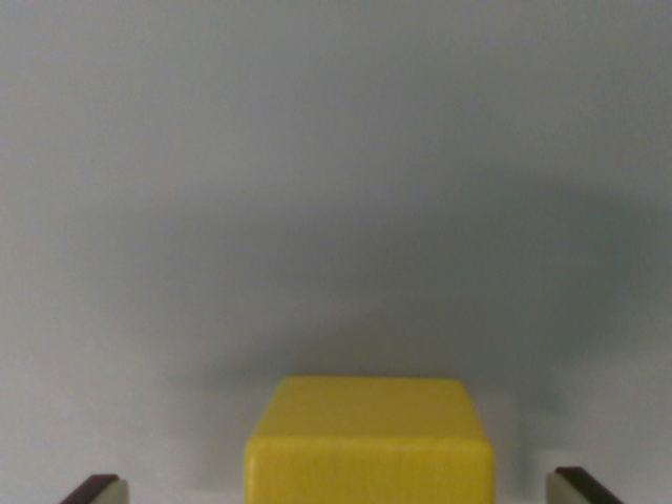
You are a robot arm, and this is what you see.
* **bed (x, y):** Not in view.
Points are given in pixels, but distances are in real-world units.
* **Distance (pixel 143,391, pixel 394,326):** 2.5 inches.
* **closest between pixel 164,467 and the yellow cube at pixel 369,441:** The yellow cube at pixel 369,441.
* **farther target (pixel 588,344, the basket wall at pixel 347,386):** Not in view.
* **pixel 244,165 camera depth:** 5.9 inches.
